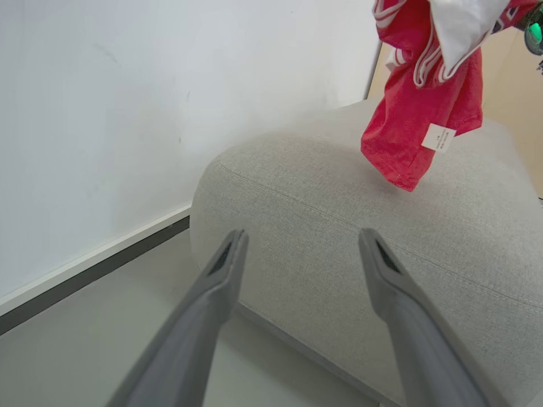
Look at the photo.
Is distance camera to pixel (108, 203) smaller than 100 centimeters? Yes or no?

yes

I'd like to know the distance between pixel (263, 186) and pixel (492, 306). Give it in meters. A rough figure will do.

Around 0.31 meters, point to point.

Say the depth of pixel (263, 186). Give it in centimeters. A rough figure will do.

Roughly 40 centimeters from the viewpoint.

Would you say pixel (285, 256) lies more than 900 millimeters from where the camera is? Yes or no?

no

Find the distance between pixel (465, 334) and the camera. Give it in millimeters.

About 277 millimeters.

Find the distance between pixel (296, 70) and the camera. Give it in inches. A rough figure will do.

It's about 37 inches away.

